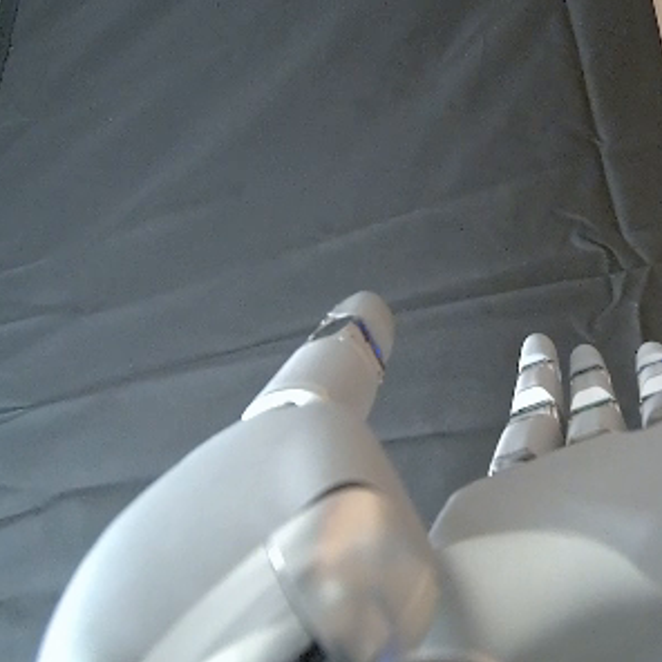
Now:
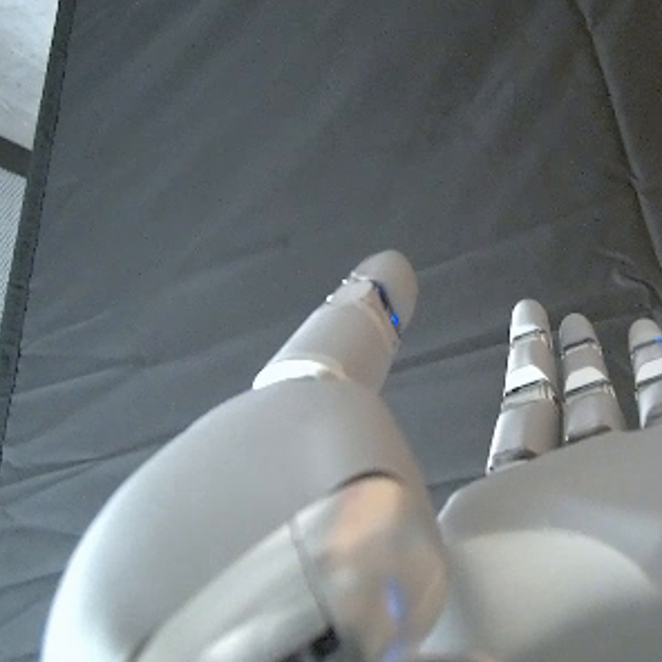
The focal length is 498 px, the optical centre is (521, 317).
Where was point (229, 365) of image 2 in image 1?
[173, 315]
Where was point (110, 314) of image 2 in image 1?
[51, 258]
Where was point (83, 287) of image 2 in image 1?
[24, 230]
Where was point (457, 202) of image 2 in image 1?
[418, 157]
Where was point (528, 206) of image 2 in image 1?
[490, 164]
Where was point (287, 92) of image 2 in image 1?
[249, 39]
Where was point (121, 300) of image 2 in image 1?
[63, 245]
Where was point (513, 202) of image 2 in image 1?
[475, 159]
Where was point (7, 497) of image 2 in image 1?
out of view
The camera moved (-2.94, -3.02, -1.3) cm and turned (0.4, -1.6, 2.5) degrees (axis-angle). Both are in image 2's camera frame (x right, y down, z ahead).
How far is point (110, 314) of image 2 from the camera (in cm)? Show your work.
In image 1: (51, 258)
Lens distortion: small
With the camera's turn undone = (51, 258) rotated by (-0.4, 1.6, -2.5) degrees = (75, 283)
Disparity in x = 75 - 110 = -35 px
Pixels from centre = 75 - 521 = -446 px
Depth = (focal length * move right - pixels from centre * move ahead) / disparity = (498 * (-2.94) - (-446) * (-1.3)) / (-35) = (-1464.12 - 579.8) / (-35) = -2043.92 / (-35) = 58.4 cm
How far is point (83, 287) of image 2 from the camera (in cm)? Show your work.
In image 1: (24, 230)
Lens distortion: small
With the camera's turn undone = (24, 230) rotated by (-0.4, 1.6, -2.5) degrees = (48, 257)
Disparity in x = 48 - 83 = -35 px
Pixels from centre = 48 - 521 = -473 px
Depth = (focal length * move right - pixels from centre * move ahead) / disparity = (498 * (-2.94) - (-473) * (-1.3)) / (-35) = (-1464.12 - 614.9) / (-35) = -2079.02 / (-35) = 59.4 cm
